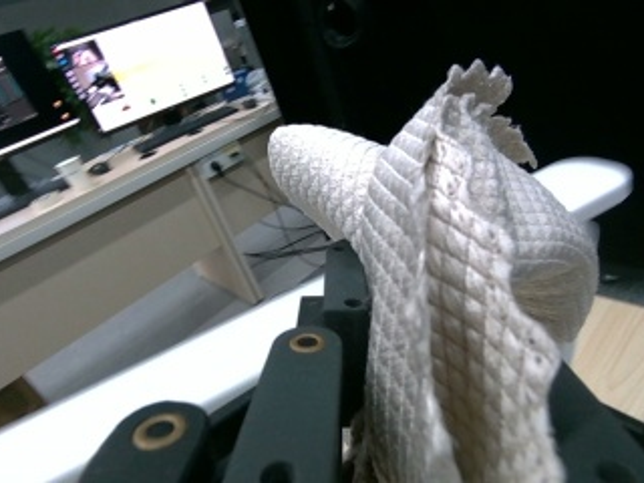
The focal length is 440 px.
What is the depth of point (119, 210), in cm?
147.6
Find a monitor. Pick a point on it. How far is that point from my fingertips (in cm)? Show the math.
Where the fingertips would meet: at (384, 271), depth ≈ 11.4 cm
Monitor: at (147, 65), depth ≈ 176.4 cm
Forward = object depth - fingertip depth = 176.4 - 11.4 = 165.0 cm
Right of the fingertips ≈ -82.1 cm
Down from the fingertips ≈ -72.6 cm
Straight-line distance = √(forward² + right² + down²) = √(165.0² + (-82.1)² + (-72.6)²) = 198.1 cm
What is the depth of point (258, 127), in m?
1.739
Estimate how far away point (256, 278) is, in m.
2.134
